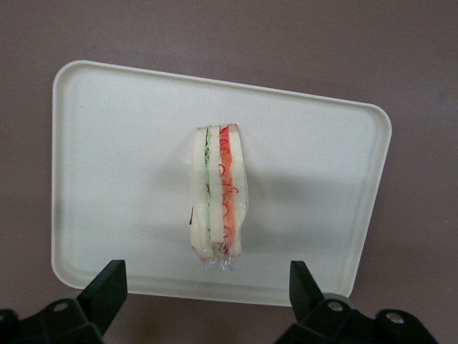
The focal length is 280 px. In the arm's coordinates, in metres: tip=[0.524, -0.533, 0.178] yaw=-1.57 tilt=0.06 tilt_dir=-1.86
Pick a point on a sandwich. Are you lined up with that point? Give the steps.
Sandwich: at (219, 198)
Where the gripper would land: (211, 217)
Error right in the picture ≈ 0.008 m
Error up in the picture ≈ 0.014 m
Picture right, in the arm's axes = (cos(yaw), sin(yaw)) = (cos(-1.57), sin(-1.57)) = (0.001, -1.000)
Picture up, in the arm's axes = (-sin(yaw), cos(yaw)) = (1.000, 0.001)
Move = error right × picture right + error up × picture up = 0.008 × (0.001, -1.000) + 0.014 × (1.000, 0.001) = (0.014, -0.008) m
Goal = tip + move = (0.524, -0.533) + (0.014, -0.008) = (0.538, -0.541) m
Length of the move = √(0.014² + (-0.008)²) = 0.016 m
Lined up (within 0.02 m)? 0.016 < 0.02, so yes
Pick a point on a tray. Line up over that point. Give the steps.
Tray: at (115, 142)
Where the gripper would land: (211, 217)
Error right in the picture ≈ -0.108 m
Error up in the picture ≈ 0.062 m
Picture right, in the arm's axes = (cos(yaw), sin(yaw)) = (cos(-1.57), sin(-1.57)) = (0.001, -1.000)
Picture up, in the arm's axes = (-sin(yaw), cos(yaw)) = (1.000, 0.001)
Move = error right × picture right + error up × picture up = -0.108 × (0.001, -1.000) + 0.062 × (1.000, 0.001) = (0.062, 0.108) m
Goal = tip + move = (0.524, -0.533) + (0.062, 0.108) = (0.586, -0.425) m
Length of the move = √(0.062² + 0.108²) = 0.125 m
Lined up to begin with (within 0.02 m)? 0.125 ≥ 0.02, so no
